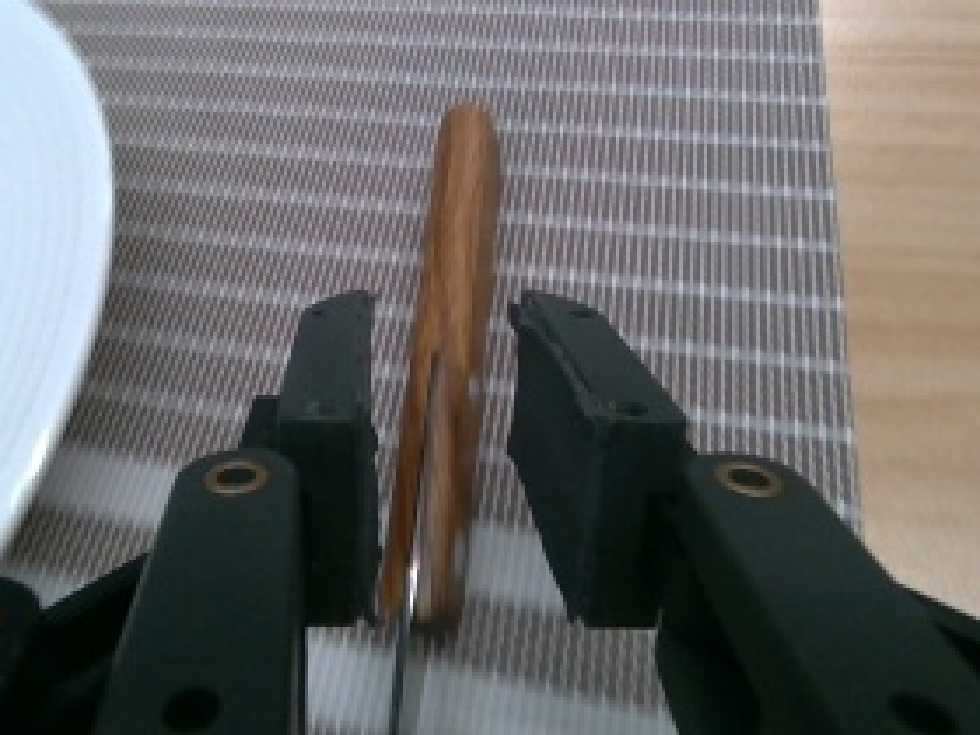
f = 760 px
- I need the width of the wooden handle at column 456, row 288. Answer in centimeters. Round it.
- ~1cm
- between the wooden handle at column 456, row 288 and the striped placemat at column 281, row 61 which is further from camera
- the striped placemat
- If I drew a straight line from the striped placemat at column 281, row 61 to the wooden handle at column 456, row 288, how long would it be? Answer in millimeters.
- ~95mm
